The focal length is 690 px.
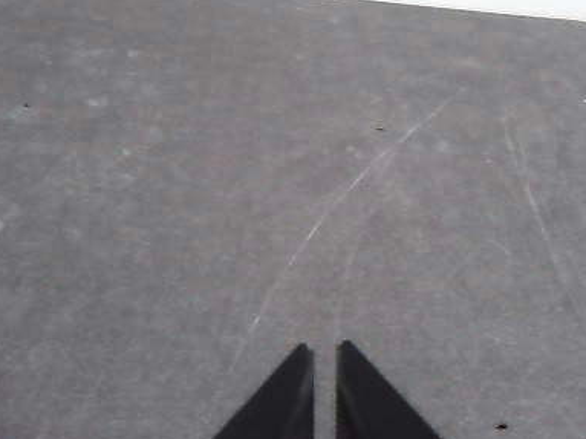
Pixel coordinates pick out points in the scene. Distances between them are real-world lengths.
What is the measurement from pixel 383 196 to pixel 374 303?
9.3cm

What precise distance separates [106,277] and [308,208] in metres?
0.115

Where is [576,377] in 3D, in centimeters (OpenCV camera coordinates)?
(12.2, 6.8, 29.6)

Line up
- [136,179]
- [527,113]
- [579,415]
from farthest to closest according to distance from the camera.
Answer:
[527,113]
[136,179]
[579,415]

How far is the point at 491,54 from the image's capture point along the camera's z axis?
24.10 inches

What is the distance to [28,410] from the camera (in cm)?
25.0

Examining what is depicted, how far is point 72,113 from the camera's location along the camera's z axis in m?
0.424

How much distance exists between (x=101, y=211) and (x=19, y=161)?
0.063m

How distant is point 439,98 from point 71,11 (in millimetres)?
302

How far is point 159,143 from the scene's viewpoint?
0.410m

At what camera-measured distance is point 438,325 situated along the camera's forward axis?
312mm

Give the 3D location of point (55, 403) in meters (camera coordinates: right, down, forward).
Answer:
(-0.085, 0.066, 0.254)

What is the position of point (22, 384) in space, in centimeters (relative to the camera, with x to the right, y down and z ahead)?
(-9.8, 6.0, 25.8)

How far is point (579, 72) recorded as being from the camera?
23.63 inches

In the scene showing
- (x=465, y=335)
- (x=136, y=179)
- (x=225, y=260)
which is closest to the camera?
(x=465, y=335)

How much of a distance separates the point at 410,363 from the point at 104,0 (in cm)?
44.1

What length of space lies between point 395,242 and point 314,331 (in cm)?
8.2

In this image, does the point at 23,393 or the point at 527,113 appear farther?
the point at 527,113

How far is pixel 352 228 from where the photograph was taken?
0.364 metres

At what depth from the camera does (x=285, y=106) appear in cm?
47.3

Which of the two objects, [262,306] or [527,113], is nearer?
[262,306]

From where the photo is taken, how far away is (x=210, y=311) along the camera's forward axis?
0.301 meters

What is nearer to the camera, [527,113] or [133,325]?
[133,325]
